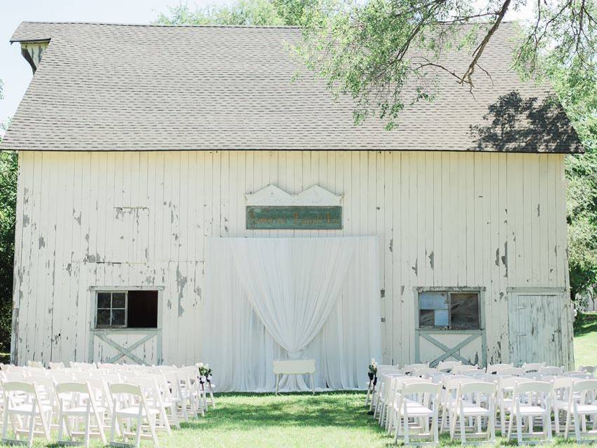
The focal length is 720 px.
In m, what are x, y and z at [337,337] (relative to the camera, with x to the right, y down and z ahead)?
(0.92, 2.65, 16.90)

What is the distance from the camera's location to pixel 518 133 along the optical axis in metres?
17.4

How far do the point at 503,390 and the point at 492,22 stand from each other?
28.5ft

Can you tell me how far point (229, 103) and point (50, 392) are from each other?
10085 millimetres

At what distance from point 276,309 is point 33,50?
38.0 feet

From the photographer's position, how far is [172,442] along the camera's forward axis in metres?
9.83

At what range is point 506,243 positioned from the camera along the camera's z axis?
677 inches

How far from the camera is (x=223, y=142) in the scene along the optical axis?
17.1m

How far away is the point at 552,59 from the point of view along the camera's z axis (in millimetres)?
17087

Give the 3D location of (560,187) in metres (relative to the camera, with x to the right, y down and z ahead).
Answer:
(6.34, -0.87, 17.40)

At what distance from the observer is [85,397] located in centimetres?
1141

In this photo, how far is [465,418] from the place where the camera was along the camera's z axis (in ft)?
39.1

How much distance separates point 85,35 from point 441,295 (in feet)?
41.0

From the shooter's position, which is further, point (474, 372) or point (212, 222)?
point (212, 222)

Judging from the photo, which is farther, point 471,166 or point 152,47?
point 152,47

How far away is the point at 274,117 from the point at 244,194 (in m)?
2.26

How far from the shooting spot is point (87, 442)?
9.35 metres

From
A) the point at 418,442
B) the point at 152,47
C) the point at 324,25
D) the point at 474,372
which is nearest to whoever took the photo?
the point at 418,442

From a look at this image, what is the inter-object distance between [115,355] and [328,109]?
798 cm

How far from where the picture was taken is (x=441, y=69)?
1987 centimetres

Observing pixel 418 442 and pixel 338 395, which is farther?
pixel 338 395

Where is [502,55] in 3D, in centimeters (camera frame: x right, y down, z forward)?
(575, -475, 2035)

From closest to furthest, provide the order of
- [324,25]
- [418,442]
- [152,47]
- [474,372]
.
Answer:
[418,442] → [474,372] → [324,25] → [152,47]
